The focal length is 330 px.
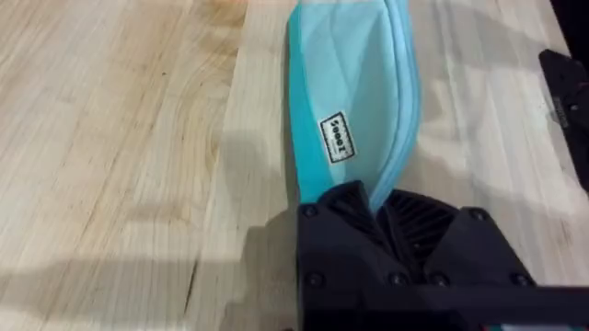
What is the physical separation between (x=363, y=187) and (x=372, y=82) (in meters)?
0.06

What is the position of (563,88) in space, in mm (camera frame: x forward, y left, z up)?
(416, -338, 100)

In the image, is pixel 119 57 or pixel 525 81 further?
pixel 525 81

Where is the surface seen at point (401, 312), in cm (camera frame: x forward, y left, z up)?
(9.9, -3.2, -4.2)

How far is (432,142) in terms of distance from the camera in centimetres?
31.7

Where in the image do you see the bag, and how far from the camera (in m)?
(354, 83), 0.206 m

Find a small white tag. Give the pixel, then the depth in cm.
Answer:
[335,138], 20.8 cm

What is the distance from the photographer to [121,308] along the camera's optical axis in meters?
0.19

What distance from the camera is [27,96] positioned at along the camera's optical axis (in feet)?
0.71

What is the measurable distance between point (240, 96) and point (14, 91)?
14.8 cm

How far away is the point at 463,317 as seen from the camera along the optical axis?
0.320 ft

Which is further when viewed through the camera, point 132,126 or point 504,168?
point 504,168

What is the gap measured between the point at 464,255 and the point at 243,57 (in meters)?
0.23

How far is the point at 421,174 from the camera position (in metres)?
0.30

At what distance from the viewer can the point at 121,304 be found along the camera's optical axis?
187 millimetres

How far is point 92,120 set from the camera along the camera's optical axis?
0.736ft

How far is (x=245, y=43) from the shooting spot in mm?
294

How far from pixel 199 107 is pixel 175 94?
20 mm

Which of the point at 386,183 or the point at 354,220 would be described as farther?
the point at 386,183
